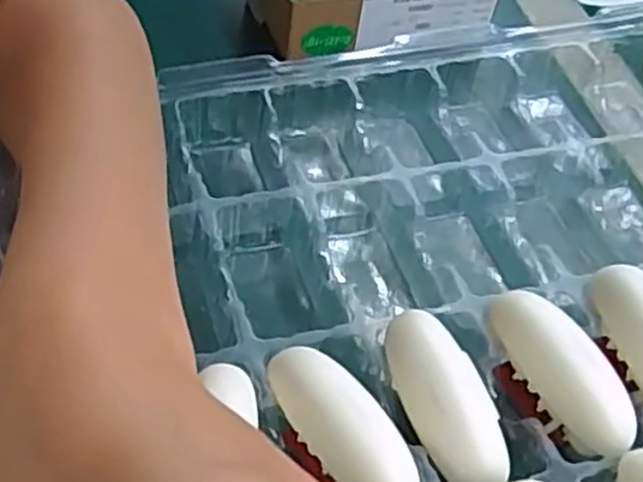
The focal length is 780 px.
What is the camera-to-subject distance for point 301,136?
0.394 m

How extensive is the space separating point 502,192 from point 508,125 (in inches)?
2.84

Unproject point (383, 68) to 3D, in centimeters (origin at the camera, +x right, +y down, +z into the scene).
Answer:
(3.0, -8.5, 39.3)

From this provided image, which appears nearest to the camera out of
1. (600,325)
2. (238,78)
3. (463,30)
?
(600,325)

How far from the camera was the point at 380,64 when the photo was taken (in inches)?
15.46

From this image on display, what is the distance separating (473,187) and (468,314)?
0.307 feet

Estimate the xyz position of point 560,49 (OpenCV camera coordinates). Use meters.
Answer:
(0.130, -0.104, 0.442)

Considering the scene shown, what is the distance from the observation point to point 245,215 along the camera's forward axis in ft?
1.088

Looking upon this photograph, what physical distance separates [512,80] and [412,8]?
6.6 cm

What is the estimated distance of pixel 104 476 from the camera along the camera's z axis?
133 mm

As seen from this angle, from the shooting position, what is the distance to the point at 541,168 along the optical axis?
392 mm

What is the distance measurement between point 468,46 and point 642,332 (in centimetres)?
18.1

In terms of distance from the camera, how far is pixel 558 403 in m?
0.283

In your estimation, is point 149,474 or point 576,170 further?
point 576,170

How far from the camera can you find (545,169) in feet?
1.287

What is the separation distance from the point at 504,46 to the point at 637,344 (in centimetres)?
18.7

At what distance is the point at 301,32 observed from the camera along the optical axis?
16.38 inches

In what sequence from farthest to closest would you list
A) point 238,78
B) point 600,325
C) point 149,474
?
point 238,78, point 600,325, point 149,474

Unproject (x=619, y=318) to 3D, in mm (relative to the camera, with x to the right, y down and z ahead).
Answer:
(112, 29, 302)

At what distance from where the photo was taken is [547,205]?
388 mm

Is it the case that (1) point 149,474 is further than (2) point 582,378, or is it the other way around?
(2) point 582,378

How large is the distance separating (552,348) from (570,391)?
1.6 cm
